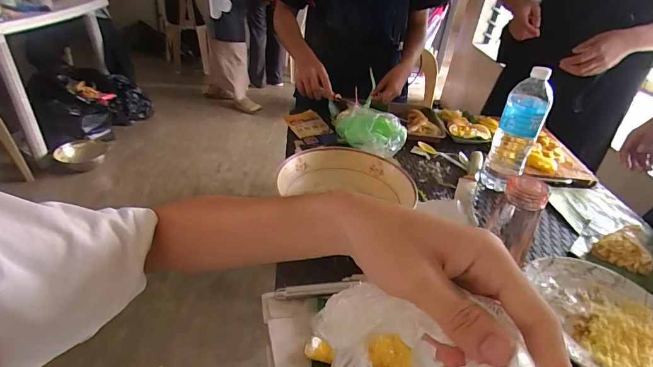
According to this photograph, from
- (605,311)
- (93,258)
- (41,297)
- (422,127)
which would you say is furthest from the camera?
(422,127)

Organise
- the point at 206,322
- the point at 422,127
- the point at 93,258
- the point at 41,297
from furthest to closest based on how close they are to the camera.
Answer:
the point at 206,322 → the point at 422,127 → the point at 93,258 → the point at 41,297

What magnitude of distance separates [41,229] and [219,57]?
8.305 feet

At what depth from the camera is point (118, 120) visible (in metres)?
2.419

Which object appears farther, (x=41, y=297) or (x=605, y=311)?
(x=605, y=311)

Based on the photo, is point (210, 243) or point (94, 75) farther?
point (94, 75)

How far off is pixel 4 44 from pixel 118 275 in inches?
76.36

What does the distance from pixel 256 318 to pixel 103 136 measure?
5.200ft

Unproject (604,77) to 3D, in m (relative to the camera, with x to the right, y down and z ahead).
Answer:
(0.716, -0.273, 0.953)

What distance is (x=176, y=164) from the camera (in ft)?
7.273

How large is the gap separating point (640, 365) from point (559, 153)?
23.35 inches

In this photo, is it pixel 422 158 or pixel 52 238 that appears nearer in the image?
pixel 52 238

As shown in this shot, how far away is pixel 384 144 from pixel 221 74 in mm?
2228

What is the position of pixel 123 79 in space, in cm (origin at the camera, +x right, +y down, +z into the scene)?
(-129.2, -66.5, 236.2)

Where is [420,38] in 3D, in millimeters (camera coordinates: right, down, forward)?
(270, -419, 1068)

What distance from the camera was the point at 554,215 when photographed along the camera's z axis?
29.94 inches

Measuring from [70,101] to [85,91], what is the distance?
11.4 centimetres

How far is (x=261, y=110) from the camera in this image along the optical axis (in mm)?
2759

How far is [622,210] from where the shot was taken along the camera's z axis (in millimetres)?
798

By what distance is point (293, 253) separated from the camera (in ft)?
1.015

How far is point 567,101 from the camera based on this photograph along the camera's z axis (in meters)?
1.033

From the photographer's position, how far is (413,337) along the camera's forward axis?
238 millimetres

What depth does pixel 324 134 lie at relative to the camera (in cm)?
92.9
